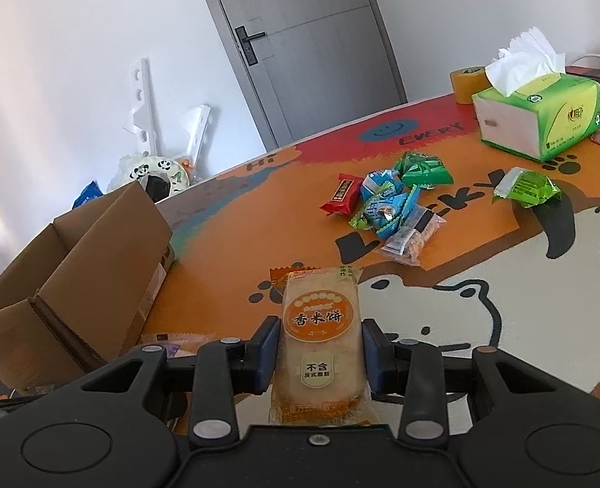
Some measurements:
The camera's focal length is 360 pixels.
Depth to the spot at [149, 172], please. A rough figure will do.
165 centimeters
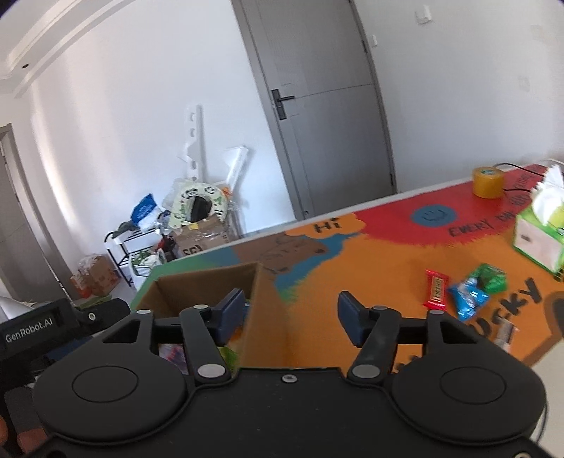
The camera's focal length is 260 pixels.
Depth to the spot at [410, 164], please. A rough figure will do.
161 centimeters
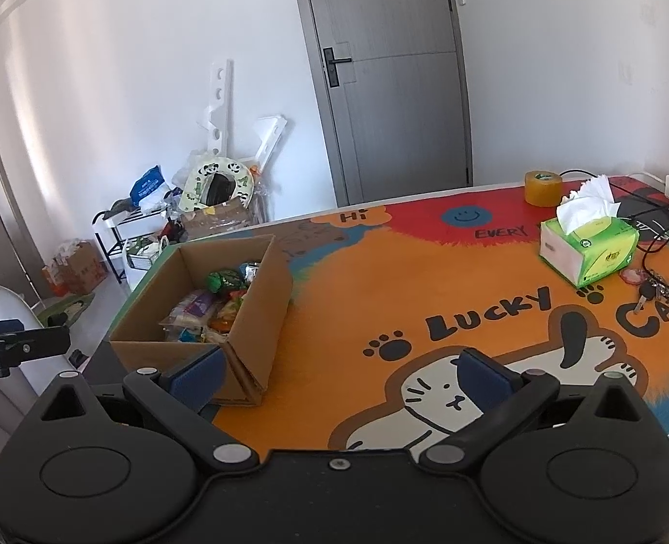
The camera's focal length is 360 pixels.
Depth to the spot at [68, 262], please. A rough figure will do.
206 centimeters
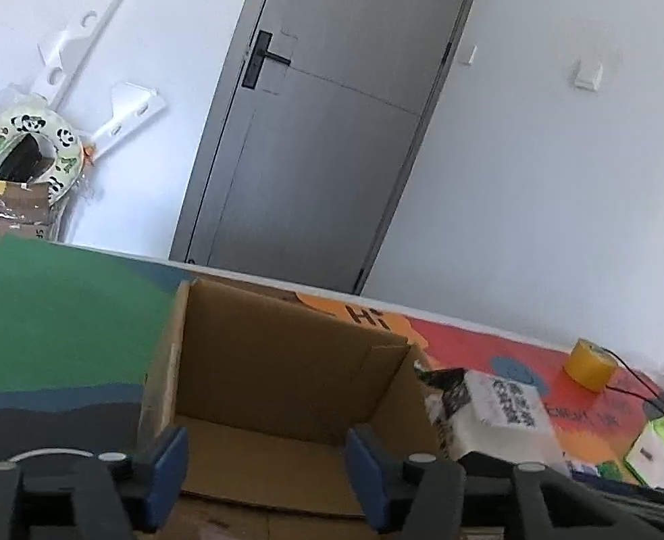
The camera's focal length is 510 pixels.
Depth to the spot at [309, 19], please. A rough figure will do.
175 centimeters
